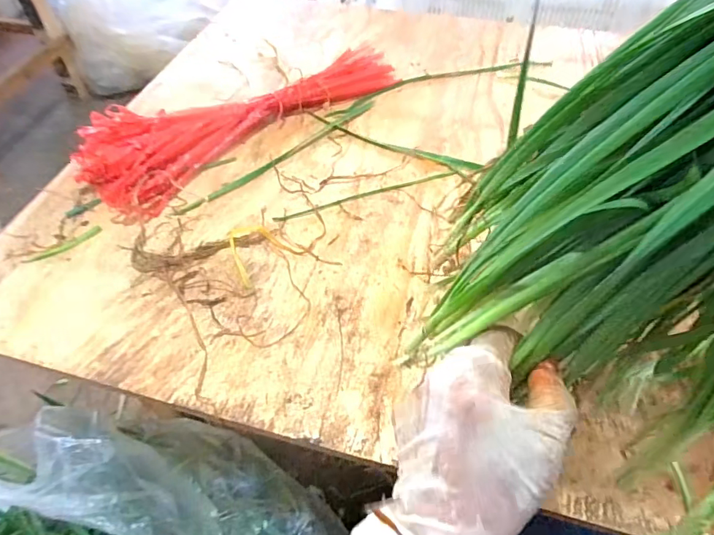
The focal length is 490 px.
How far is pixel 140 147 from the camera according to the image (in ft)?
1.467

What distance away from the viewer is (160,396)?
1.105 ft

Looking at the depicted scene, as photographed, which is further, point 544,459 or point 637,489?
point 637,489

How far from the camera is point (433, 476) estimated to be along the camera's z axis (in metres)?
0.213

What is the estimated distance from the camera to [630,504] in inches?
11.39

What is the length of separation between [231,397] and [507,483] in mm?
199

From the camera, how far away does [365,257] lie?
409 mm

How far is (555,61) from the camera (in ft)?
1.883

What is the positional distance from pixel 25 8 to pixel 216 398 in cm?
133.2

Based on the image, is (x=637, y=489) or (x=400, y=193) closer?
(x=637, y=489)

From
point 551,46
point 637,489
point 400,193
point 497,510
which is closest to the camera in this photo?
point 497,510

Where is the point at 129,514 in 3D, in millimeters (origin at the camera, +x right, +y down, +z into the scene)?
(-151, 164, 325)

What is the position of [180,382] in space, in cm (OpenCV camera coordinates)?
(-12.4, 8.1, 34.3)

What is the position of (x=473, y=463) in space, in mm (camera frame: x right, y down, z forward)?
(49, 82, 205)

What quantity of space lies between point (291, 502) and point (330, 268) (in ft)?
0.627

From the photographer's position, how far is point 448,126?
1.696 ft

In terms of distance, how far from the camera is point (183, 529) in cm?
34.3

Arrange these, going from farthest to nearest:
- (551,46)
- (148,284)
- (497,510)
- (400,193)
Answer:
(551,46) > (400,193) > (148,284) > (497,510)

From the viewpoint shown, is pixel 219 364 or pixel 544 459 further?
pixel 219 364

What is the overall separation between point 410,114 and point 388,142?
57 millimetres

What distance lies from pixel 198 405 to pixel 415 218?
0.765 feet

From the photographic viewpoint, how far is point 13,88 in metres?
1.230

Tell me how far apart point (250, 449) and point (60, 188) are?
301 mm
